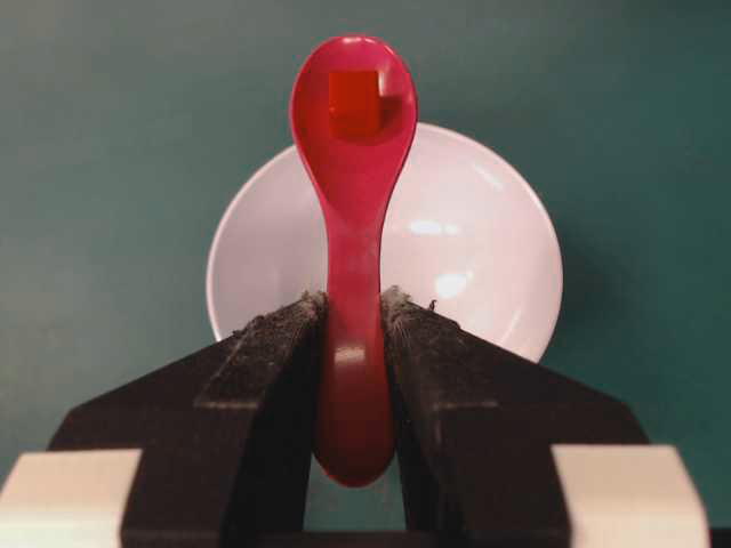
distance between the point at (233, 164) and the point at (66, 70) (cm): 13.5
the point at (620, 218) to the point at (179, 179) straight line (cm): 24.6
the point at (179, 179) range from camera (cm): 42.5
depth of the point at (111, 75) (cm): 46.1
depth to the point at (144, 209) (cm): 41.9
